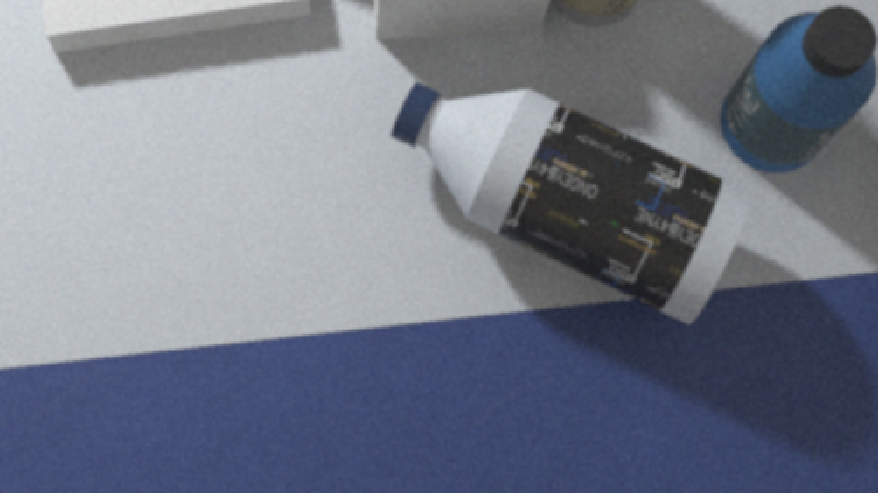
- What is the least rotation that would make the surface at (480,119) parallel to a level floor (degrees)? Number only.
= 34
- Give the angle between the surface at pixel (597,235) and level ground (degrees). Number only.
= 44
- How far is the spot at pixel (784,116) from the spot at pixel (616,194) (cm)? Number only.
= 8.9
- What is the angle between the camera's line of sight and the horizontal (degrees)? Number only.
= 75
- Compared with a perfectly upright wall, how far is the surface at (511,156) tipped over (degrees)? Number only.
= 74
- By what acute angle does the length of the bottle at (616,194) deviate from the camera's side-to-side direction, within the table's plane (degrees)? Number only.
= 25
